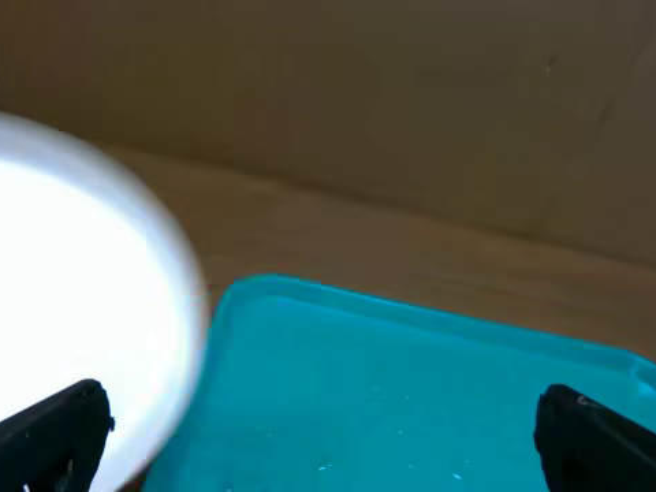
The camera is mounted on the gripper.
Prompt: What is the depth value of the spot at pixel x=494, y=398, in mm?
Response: about 345 mm

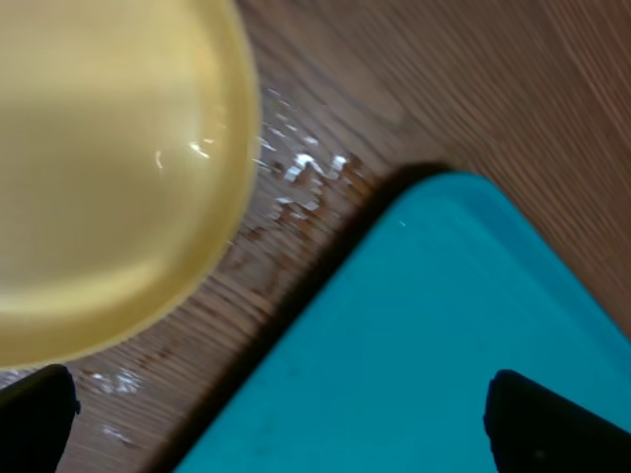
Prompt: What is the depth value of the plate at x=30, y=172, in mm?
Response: about 165 mm

